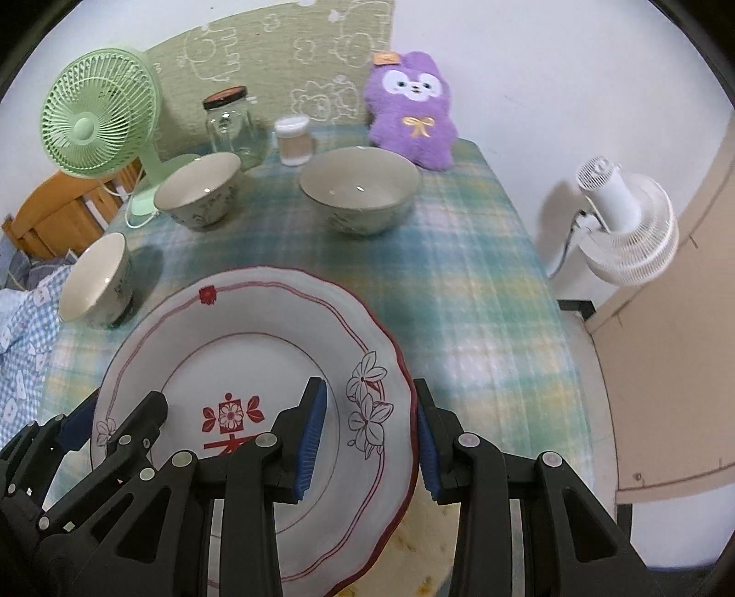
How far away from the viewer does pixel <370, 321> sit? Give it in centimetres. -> roughly 11.9 cm
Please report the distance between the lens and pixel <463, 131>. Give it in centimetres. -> roughly 45.6 cm
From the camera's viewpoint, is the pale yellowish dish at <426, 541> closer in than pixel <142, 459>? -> nope
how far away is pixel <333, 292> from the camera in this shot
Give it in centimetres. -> roughly 12.9 cm
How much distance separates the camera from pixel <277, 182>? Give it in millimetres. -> roughly 370 mm
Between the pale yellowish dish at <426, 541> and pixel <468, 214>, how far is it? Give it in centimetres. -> roughly 36.2 cm
